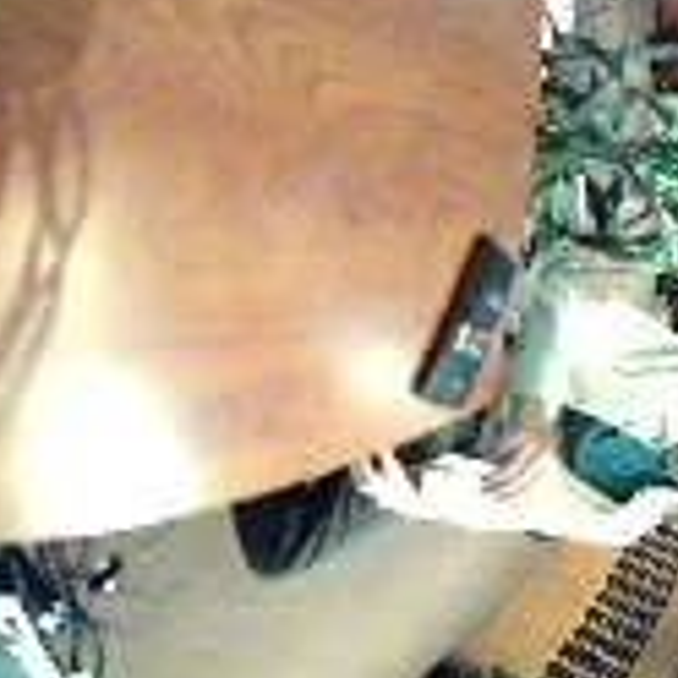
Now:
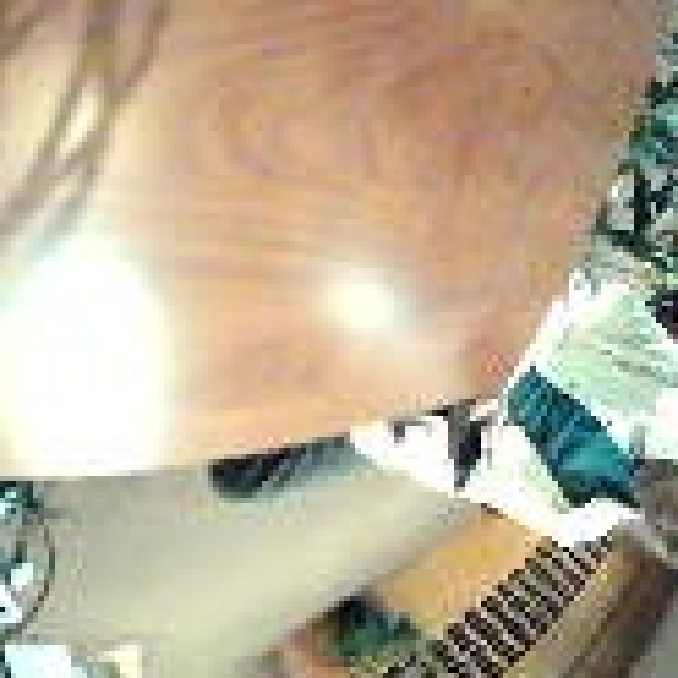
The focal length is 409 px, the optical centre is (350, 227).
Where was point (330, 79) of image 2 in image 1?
[216, 188]
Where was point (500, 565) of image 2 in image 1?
[583, 594]
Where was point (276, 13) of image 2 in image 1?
[161, 153]
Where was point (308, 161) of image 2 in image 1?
[214, 251]
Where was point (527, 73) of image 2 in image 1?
[395, 133]
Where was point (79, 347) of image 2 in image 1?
[71, 420]
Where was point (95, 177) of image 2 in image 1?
[62, 295]
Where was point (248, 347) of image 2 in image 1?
[205, 404]
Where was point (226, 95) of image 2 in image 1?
[140, 218]
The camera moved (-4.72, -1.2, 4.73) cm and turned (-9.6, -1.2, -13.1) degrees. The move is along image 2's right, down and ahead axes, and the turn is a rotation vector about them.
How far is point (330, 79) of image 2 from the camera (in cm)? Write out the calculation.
Same point in image 1: (216, 188)
Lens distortion: small
Corrected for the turn = (216, 188) rotated by (9.6, 1.2, 13.1) degrees = (241, 88)
Disparity in x = 241 − 330 = -89 px
Pixels from centre = 241 − 350 = -109 px
Depth = (focal length × move right − pixels from centre × move ahead) / disparity = (409 × (-4.72) − (-109) × 4.73) / (-89) = (-1930.48 − (-515.57)) / (-89) = -1414.91 / (-89) = 15.9 cm
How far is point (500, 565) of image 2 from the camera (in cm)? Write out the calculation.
Same point in image 1: (583, 594)
Lens distortion: too large to triangulate
Estimated depth ≈ 377.6 cm
